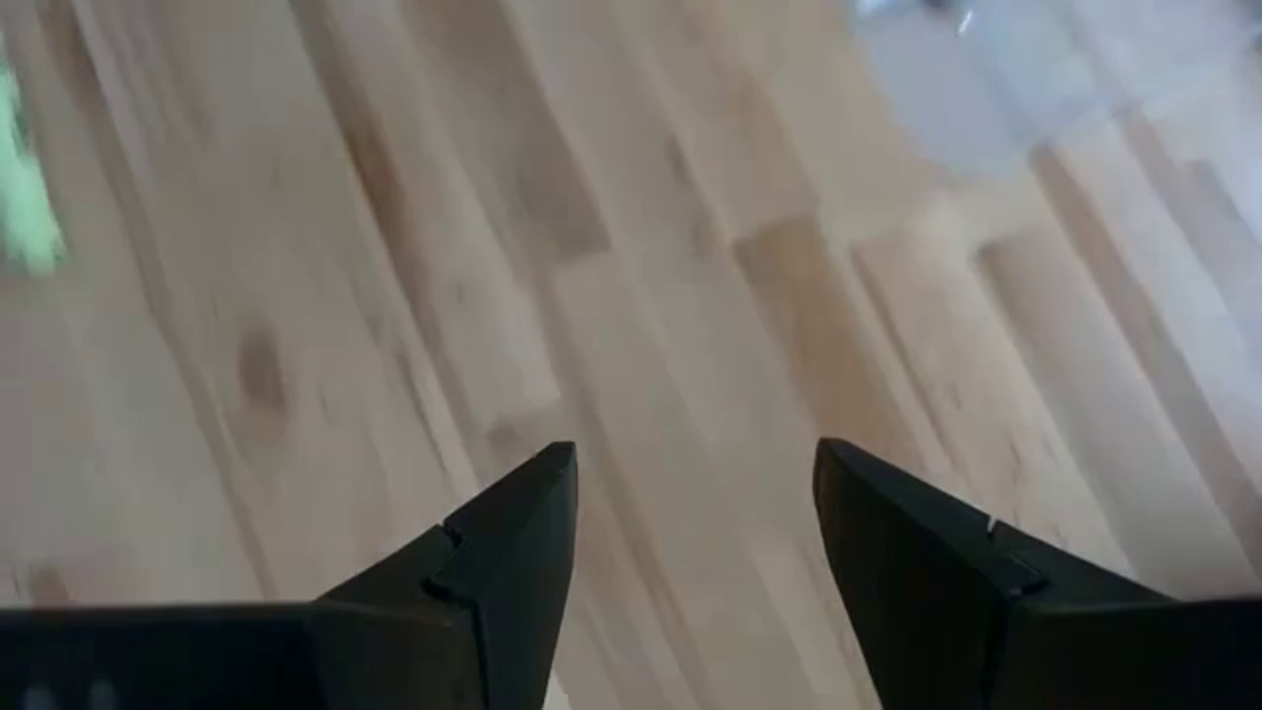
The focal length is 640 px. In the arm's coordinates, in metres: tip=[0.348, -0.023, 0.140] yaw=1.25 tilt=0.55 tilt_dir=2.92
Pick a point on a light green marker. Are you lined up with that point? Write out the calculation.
Light green marker: pixel (32, 233)
Spot straight below the gripper: (695, 473)
Error right in the picture ~ -0.265 m
Error up in the picture ~ 0.094 m
Picture right, in the arm's axes = (cos(yaw), sin(yaw)) = (cos(1.25), sin(1.25)) = (0.315, 0.949)
Picture up, in the arm's axes = (-sin(yaw), cos(yaw)) = (-0.949, 0.315)
Move = error right * picture right + error up * picture up = -0.265 * (0.315, 0.949) + 0.094 * (-0.949, 0.315) = (-0.173, -0.222) m
Goal = tip + move = (0.348, -0.023) + (-0.173, -0.222) = (0.175, -0.245) m
Length of the move = sqrt((-0.173)**2 + (-0.222)**2) = 0.281 m
Lined up (within 0.02 m)? 0.281 >= 0.02, so no
